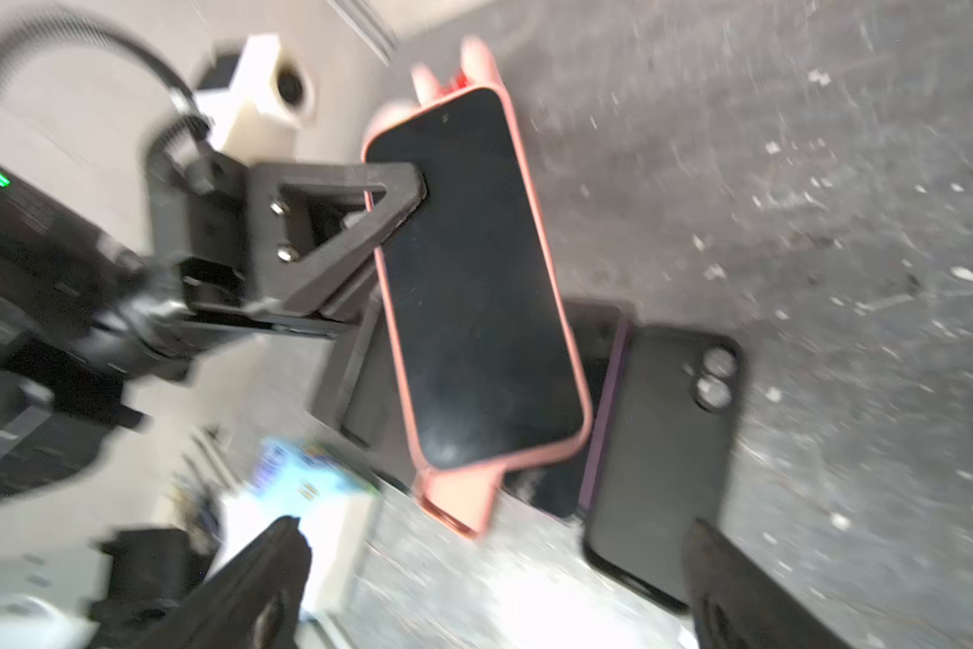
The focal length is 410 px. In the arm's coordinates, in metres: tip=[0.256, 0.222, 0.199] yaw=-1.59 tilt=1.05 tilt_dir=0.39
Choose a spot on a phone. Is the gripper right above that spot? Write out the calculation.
Phone: at (481, 280)
Going straight down, the gripper lands at: (682, 529)
Gap right in the image: about -0.028 m
Gap up in the image: about 0.085 m
Image right, in the arm's axes = (cos(yaw), sin(yaw)) = (cos(-1.59), sin(-1.59)) = (-0.019, -1.000)
Image up, in the arm's axes = (-sin(yaw), cos(yaw)) = (1.000, -0.019)
Move = gap right * image right + gap up * image up = -0.028 * (-0.019, -1.000) + 0.085 * (1.000, -0.019) = (0.086, 0.026) m
Target = tip + move = (0.256, 0.222) + (0.086, 0.026) = (0.342, 0.248) m
Length of the move = sqrt(0.086^2 + 0.026^2) = 0.090 m
Lined up (within 0.02 m)? 0.090 >= 0.02, so no
